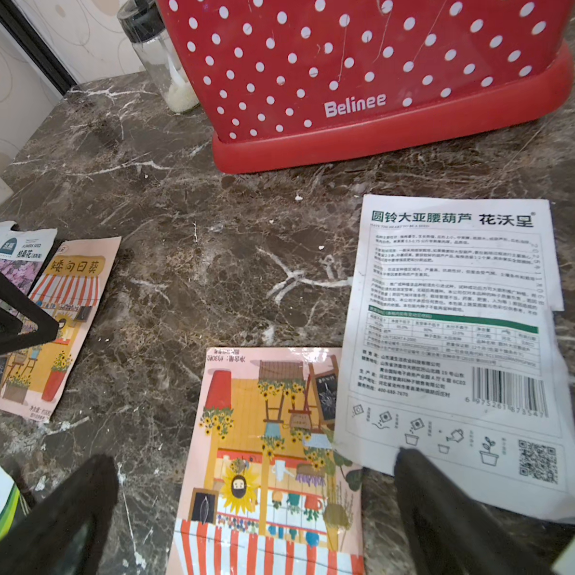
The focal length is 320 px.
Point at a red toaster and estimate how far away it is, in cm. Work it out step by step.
Location: (328, 77)
Edge pixels: (192, 84), (571, 84)
Apparent size = 571 - 192 = 379 px
Real size ≈ 26.1 cm
Depth = focal length · real size / apparent size = 320 · 26.1 / 379 = 22.0 cm
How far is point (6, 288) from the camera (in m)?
0.224
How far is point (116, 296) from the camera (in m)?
0.312
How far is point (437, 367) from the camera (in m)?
0.183
